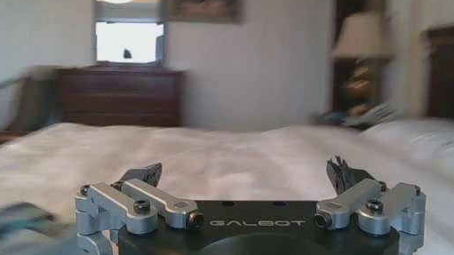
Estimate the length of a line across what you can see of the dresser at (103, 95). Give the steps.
Real span ≈ 111.2 cm
Opposite edges: (58, 95), (180, 97)
Span in pixels = √((180 - 58)² + (97 - 95)²) = 122 px
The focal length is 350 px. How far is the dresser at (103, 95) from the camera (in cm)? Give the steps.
Distance from the camera = focal length · real span / span in pixels = 350 · 111.2 / 122 = 319.0 cm
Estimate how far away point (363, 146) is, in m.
1.233
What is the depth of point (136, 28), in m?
3.622
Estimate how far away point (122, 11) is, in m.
3.596
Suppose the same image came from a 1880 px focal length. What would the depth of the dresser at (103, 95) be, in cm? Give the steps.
Distance from the camera = focal length · real span / span in pixels = 1880 · 111.2 / 122 = 1713.6 cm
